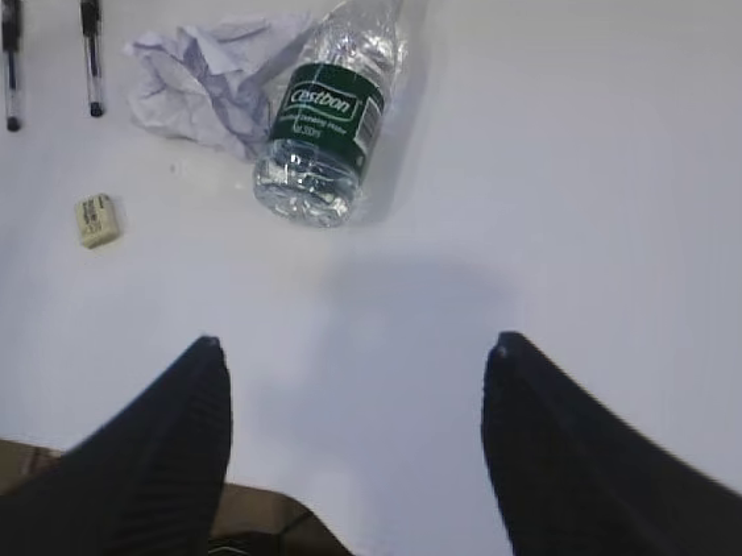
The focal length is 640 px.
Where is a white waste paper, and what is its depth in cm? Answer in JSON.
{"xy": [202, 91], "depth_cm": 37.1}
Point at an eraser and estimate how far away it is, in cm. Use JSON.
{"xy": [96, 212], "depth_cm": 42.7}
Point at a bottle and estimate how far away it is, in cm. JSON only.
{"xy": [310, 169], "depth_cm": 35.4}
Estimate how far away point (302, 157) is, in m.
0.354
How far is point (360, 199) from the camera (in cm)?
39.9
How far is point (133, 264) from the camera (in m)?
0.417
